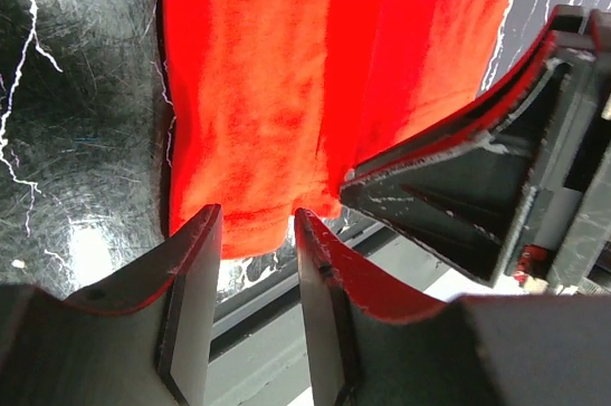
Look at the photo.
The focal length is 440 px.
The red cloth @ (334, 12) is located 9.4 centimeters from the end effector's fingertips.
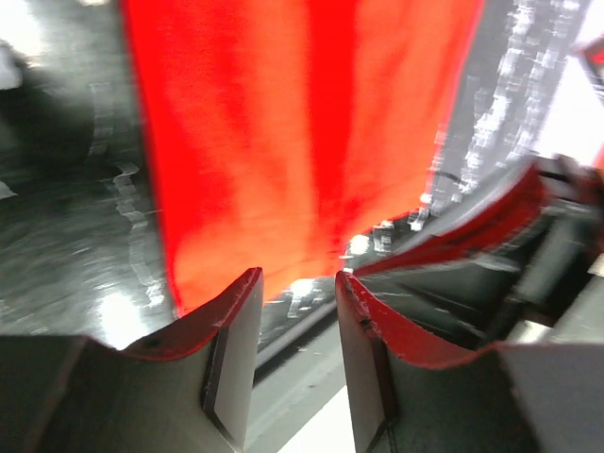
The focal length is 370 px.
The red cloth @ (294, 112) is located 8.0 centimeters from the end effector's fingertips.
